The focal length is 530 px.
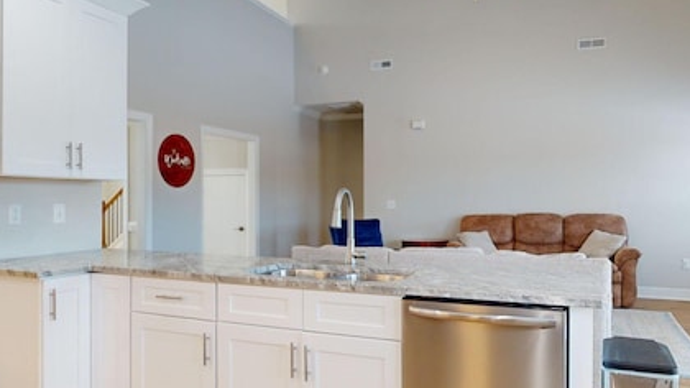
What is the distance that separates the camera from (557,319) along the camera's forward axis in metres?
1.83

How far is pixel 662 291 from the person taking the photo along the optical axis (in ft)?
21.0

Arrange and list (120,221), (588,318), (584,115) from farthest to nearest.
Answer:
(584,115)
(120,221)
(588,318)

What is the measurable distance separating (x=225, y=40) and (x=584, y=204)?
16.1 feet

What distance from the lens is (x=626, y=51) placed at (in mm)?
6548

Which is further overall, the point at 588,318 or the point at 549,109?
the point at 549,109

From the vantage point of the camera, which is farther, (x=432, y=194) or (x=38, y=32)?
(x=432, y=194)

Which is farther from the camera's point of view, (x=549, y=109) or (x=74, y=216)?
(x=549, y=109)

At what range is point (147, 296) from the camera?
8.40 ft

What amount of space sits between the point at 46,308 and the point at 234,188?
482 cm

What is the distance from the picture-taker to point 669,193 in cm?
640

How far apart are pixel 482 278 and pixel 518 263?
146 centimetres

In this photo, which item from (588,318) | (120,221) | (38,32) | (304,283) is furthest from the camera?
(120,221)

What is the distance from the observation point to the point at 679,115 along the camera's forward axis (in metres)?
6.35

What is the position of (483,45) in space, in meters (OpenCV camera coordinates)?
(1.87, -2.01, 7.21)

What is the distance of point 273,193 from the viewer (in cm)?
761

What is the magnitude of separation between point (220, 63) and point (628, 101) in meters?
4.98

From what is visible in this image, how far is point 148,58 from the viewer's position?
5.14 m

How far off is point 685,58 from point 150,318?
659 centimetres

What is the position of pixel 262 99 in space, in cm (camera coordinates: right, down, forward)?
(-114, -130, 731)

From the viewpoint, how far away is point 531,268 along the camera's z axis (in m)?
3.47

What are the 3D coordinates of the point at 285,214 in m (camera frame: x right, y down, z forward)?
(-0.90, 0.31, 7.92)

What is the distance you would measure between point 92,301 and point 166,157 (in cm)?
291
